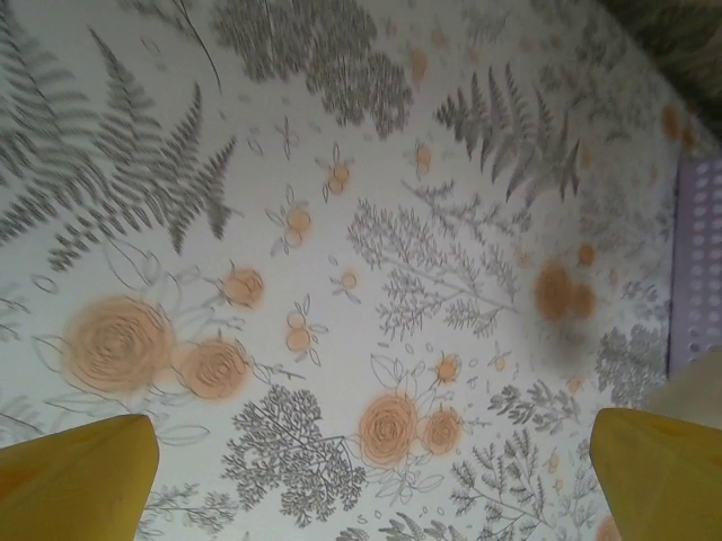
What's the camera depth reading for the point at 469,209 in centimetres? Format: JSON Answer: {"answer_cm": 29.1}
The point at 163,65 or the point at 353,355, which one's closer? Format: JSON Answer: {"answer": "point at 163,65"}
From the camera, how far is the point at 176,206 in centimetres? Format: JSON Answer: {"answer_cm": 19.4}
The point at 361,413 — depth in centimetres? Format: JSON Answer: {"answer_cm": 24.1}
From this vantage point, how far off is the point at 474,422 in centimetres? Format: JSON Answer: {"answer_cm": 28.7}
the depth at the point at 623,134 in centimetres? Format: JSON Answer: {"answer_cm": 40.1}
